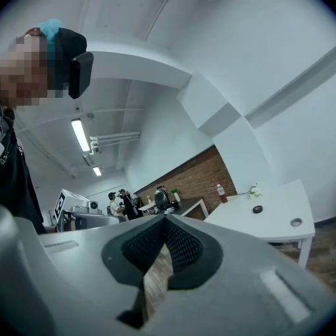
Out of the desk at (241,213) and the brick wall at (195,171), which is closer in? The desk.
Out of the surface at (184,113) and the surface at (182,182), which is closer in? The surface at (184,113).
Out of the surface at (152,106) and the surface at (246,98), which is closer in? The surface at (246,98).
Out of the surface at (87,175) and the surface at (100,162), which is closer in? The surface at (100,162).
